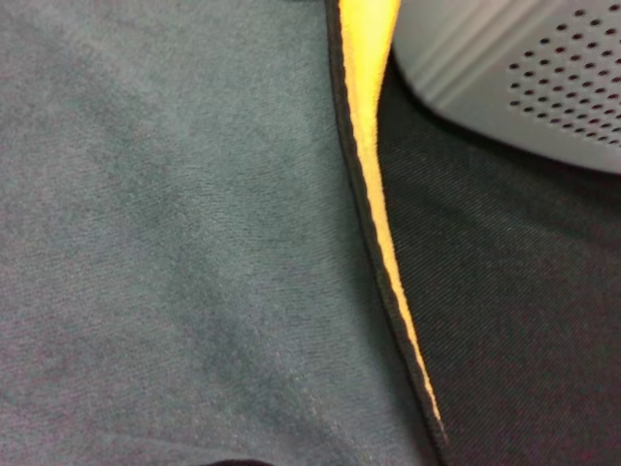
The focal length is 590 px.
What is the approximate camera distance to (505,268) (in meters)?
0.311

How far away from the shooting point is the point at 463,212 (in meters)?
0.316

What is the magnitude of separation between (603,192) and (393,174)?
144mm

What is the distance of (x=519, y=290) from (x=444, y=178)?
0.071 meters

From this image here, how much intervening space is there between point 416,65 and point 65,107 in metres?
0.170

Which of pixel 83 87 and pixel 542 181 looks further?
pixel 542 181

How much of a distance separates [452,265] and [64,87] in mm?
200

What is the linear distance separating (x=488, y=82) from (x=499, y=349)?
5.18 inches

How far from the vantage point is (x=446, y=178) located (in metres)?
0.321

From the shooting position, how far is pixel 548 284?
0.319 meters

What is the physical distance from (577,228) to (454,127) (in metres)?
0.094

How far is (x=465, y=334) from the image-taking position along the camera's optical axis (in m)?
0.284

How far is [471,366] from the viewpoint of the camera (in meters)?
0.277

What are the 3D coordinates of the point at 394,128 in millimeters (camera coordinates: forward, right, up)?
(323, 42, 58)

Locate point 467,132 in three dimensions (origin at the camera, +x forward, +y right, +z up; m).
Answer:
(0.334, 0.085, 0.058)

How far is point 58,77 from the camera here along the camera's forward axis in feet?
0.854

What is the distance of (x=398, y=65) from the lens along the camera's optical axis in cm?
31.3

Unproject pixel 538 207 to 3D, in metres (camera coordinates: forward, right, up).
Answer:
(0.338, 0.126, 0.016)

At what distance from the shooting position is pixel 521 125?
323mm
